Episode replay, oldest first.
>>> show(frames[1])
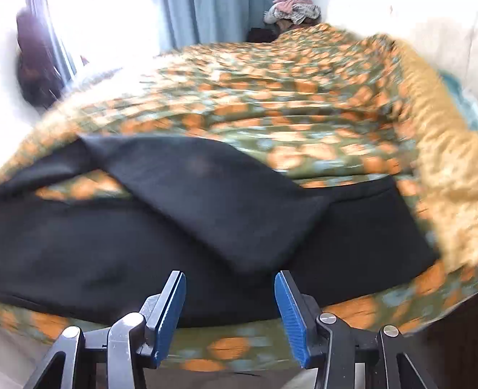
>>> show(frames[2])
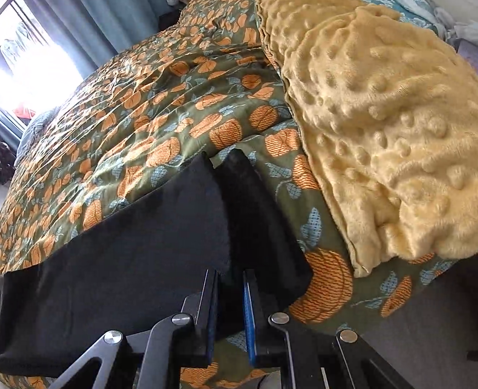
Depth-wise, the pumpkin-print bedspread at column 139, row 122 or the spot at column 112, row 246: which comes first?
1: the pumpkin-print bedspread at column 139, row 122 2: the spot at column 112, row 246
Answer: 2
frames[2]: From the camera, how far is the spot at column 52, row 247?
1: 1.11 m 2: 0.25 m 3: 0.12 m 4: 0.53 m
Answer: 2
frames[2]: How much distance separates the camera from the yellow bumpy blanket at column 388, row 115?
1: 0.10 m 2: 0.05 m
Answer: 1
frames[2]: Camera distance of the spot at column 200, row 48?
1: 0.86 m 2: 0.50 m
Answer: 2
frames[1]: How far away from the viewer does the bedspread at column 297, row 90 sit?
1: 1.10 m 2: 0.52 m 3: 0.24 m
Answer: 2
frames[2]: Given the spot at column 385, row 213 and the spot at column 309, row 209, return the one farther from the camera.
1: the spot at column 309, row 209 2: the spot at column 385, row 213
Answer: 1
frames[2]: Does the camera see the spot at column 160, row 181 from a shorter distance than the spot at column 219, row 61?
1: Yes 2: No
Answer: 1
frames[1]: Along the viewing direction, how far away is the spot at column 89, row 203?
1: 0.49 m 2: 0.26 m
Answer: 2
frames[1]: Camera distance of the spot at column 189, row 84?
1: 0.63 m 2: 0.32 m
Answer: 1
